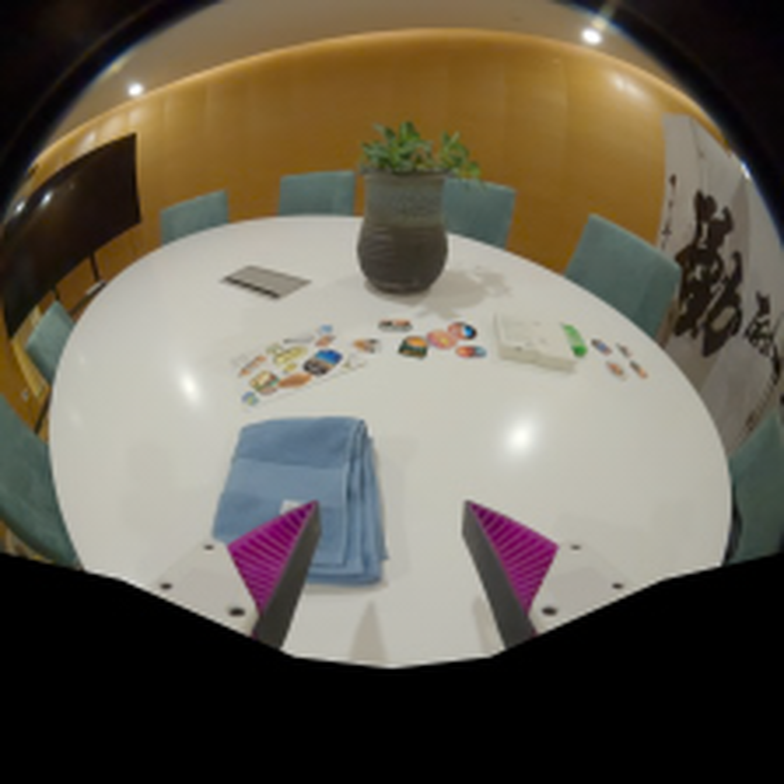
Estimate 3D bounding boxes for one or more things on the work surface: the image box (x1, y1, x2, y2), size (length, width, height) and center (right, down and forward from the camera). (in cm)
- blue folded cloth: [214, 416, 385, 584]; [16.9, 16.4, 6.4]; [-9.4, 11.3, 29.0] cm

